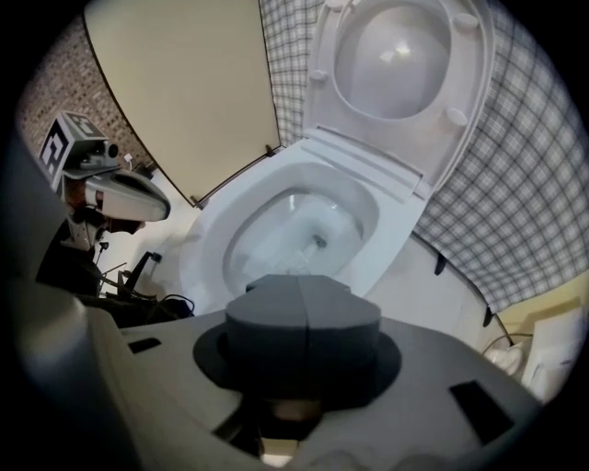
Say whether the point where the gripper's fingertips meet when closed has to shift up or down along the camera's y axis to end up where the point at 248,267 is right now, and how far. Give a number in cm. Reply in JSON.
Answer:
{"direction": "down", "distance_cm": 3.9}

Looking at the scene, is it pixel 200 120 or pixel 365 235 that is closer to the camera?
pixel 365 235

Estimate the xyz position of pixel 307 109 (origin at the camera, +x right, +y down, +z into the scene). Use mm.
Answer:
(37, -346, 311)

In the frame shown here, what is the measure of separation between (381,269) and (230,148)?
1.074 metres

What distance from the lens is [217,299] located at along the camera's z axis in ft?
0.630

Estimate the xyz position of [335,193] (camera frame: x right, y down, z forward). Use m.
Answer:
(0.114, -0.112, 0.371)

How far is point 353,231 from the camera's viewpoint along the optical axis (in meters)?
0.371

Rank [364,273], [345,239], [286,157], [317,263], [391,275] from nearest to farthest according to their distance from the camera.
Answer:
[364,273] < [286,157] < [345,239] < [317,263] < [391,275]

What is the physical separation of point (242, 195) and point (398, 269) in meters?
0.727

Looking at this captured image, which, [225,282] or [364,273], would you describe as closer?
[364,273]

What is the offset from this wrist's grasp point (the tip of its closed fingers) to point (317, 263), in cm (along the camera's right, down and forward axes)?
(8.2, 4.6, 34.9)

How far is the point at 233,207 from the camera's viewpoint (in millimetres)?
282

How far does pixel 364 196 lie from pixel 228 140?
3.107ft

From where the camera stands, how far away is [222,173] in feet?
2.918

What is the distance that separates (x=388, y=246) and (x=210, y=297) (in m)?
0.297

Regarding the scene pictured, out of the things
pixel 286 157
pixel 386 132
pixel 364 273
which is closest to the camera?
pixel 364 273

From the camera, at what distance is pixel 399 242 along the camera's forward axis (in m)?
0.204

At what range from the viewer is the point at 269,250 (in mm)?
417

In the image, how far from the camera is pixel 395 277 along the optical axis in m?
0.556

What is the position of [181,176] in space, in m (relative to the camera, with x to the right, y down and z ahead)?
(-0.693, -0.355, 0.678)

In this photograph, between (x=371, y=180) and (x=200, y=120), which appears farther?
(x=200, y=120)

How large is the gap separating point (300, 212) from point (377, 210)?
251mm

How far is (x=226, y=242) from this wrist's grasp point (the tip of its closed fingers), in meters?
0.245

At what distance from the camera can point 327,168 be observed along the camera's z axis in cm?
32.7

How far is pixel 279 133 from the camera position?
1001 millimetres

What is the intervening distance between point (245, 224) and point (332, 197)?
0.260 m

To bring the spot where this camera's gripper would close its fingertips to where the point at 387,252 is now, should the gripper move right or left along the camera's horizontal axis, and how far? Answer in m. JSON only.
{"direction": "right", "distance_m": 0.156}
